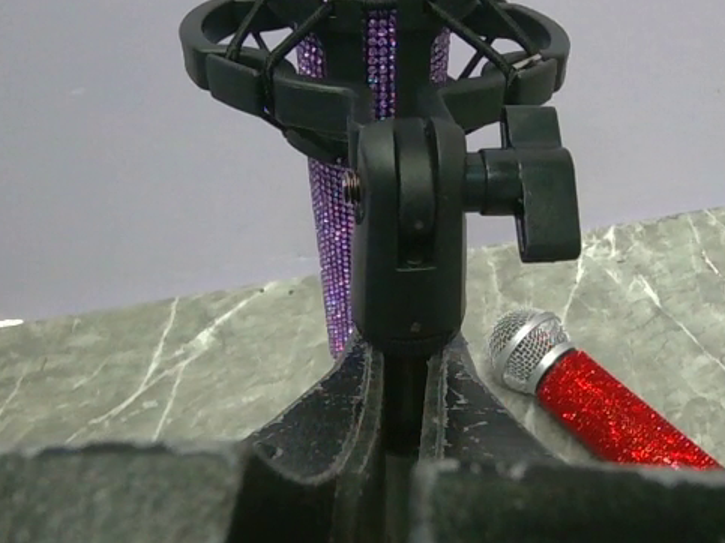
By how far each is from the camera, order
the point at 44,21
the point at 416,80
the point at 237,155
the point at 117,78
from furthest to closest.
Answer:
the point at 237,155 → the point at 117,78 → the point at 44,21 → the point at 416,80

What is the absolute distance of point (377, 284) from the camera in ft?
0.332

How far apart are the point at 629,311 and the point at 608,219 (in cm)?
9.4

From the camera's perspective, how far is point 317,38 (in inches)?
5.87

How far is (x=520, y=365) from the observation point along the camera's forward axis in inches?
14.33

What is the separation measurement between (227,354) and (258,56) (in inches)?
12.30

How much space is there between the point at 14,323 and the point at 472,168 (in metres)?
0.460

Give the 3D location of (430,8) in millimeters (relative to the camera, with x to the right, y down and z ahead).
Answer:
(15, -59, 143)

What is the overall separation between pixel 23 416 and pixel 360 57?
358mm

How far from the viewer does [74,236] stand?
1.451ft

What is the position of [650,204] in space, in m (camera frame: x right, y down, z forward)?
(0.232, -0.054, 0.495)

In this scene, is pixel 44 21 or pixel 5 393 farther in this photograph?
pixel 5 393

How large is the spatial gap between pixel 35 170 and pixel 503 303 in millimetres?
306

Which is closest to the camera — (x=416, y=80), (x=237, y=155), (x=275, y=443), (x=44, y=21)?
(x=275, y=443)

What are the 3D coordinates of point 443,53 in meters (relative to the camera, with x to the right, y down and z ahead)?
(0.020, -0.053, 0.155)

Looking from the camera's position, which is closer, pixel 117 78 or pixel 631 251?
pixel 117 78

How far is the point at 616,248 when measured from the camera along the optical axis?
0.479 m

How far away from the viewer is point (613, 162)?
1.523 ft

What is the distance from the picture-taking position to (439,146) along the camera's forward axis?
0.304ft

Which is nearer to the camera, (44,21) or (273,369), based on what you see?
(44,21)

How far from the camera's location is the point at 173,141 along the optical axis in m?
0.407

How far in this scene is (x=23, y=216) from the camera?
42.8 cm

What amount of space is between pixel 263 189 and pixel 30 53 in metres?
0.147
